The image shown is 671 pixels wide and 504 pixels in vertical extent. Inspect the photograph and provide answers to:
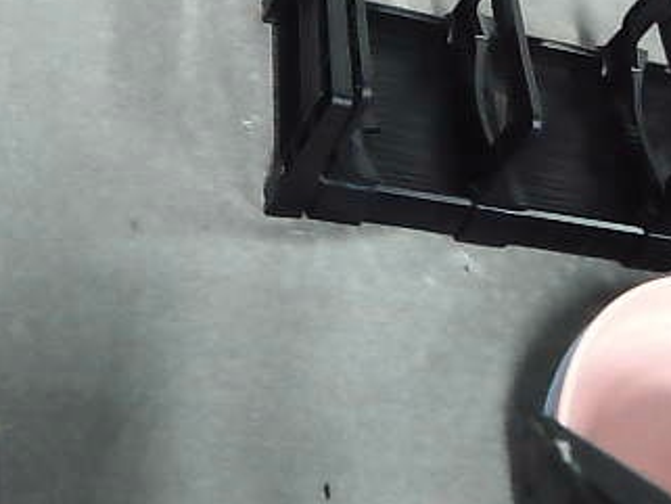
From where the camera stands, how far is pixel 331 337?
375mm

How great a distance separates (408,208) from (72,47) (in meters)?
0.16

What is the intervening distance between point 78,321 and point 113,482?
0.06m

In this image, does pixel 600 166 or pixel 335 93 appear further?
pixel 600 166

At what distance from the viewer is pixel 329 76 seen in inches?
13.33

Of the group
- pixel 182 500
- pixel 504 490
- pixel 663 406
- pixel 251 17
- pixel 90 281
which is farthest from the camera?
pixel 251 17

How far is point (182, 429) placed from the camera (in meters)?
0.34

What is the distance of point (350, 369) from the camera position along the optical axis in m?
0.37

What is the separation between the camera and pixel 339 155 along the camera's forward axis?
371mm

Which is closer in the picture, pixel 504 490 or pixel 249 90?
pixel 504 490

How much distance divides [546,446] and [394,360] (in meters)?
0.27

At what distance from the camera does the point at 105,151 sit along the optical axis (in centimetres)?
37.8

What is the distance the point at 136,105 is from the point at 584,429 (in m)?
0.22

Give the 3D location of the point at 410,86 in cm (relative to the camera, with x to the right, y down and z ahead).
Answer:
(3.5, -7.8, 44.9)

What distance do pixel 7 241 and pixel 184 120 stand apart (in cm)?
9.6

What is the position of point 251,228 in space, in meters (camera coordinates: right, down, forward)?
(-0.034, -0.009, 0.386)

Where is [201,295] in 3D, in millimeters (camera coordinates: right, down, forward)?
(-51, 17, 363)

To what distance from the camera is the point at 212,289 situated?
1.201 feet

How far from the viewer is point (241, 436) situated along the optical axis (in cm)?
34.3

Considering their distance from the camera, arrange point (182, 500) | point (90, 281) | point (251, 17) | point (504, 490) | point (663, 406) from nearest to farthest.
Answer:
point (182, 500) < point (90, 281) < point (504, 490) < point (663, 406) < point (251, 17)

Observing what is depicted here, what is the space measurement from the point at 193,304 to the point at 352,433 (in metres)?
0.08

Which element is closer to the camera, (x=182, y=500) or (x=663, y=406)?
(x=182, y=500)

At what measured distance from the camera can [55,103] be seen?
1.249 ft
